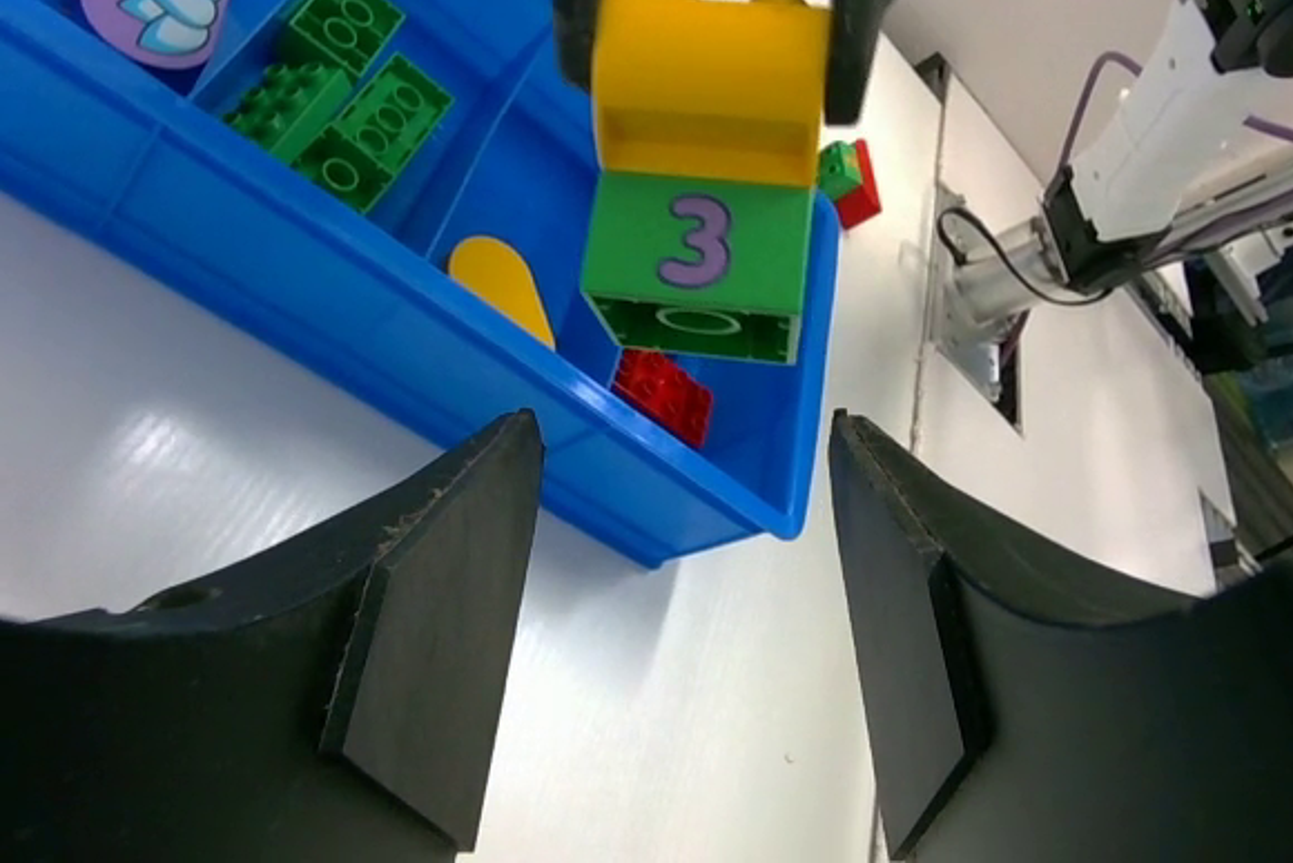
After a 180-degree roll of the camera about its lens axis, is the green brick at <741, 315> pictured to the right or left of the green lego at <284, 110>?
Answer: Left.
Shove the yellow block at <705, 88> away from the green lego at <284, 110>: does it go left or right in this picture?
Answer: Right.
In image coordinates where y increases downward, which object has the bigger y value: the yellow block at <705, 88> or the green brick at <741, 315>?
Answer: The green brick.
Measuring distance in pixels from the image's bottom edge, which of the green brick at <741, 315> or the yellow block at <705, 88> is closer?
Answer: The green brick.
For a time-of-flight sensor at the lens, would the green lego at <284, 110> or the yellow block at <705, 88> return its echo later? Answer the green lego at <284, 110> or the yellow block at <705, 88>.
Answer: The green lego.
